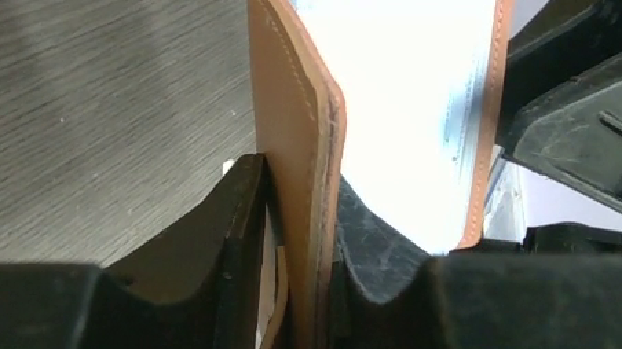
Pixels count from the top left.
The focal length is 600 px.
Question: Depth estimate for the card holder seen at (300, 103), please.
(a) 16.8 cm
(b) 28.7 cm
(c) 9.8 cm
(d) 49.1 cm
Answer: (c) 9.8 cm

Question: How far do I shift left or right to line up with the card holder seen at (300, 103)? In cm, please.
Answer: right: 0.4 cm

